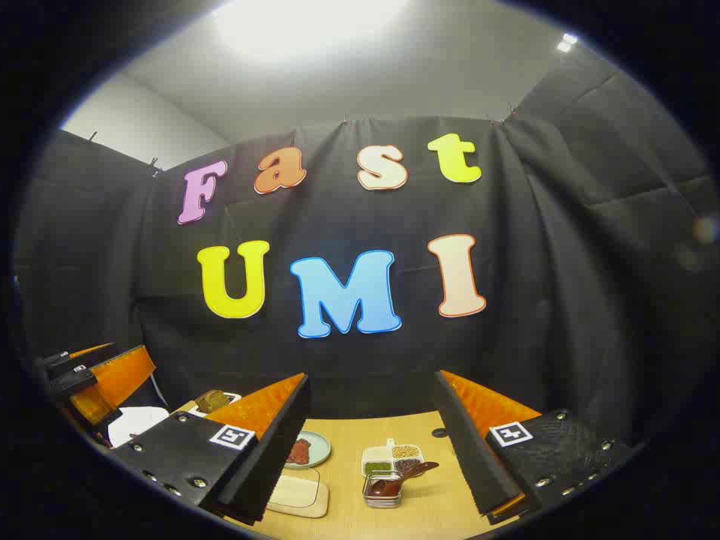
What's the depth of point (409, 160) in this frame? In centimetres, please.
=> 83.7 centimetres.
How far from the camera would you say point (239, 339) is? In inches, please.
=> 28.9 inches.
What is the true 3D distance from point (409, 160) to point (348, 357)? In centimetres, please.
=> 83.8 centimetres.
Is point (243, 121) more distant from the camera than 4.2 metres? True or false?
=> False.
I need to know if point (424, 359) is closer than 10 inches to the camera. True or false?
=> False.
